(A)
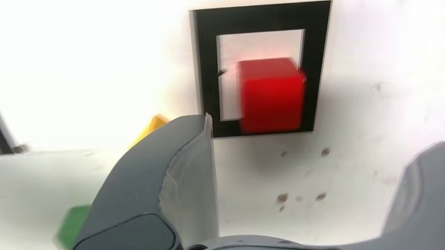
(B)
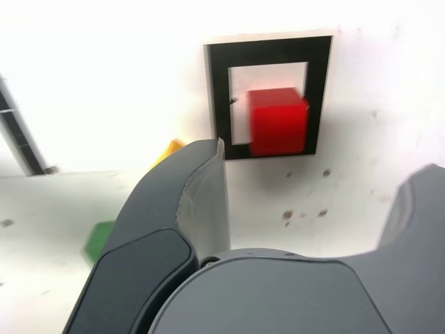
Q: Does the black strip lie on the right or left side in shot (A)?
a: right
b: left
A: a: right
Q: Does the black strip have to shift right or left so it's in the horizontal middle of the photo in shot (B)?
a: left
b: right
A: a: left
